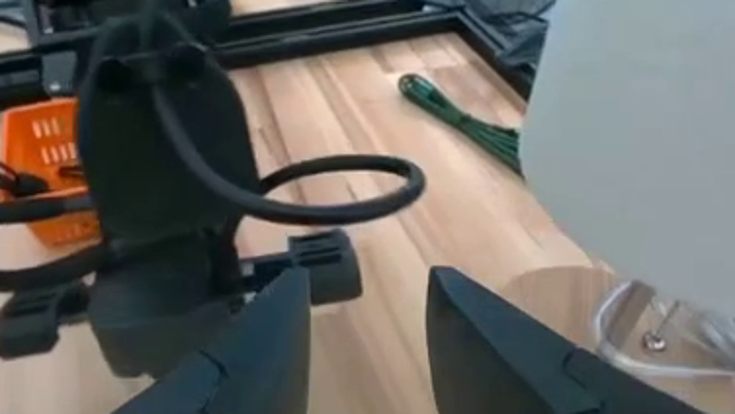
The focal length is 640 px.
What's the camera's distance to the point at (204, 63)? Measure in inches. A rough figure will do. approximately 8 inches
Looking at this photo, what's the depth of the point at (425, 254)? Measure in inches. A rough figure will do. approximately 18 inches
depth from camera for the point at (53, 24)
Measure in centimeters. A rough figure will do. approximately 25 centimeters
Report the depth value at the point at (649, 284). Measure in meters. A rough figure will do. approximately 0.23 meters
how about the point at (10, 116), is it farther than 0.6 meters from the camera nope
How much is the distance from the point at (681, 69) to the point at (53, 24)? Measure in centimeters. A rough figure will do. approximately 23 centimeters
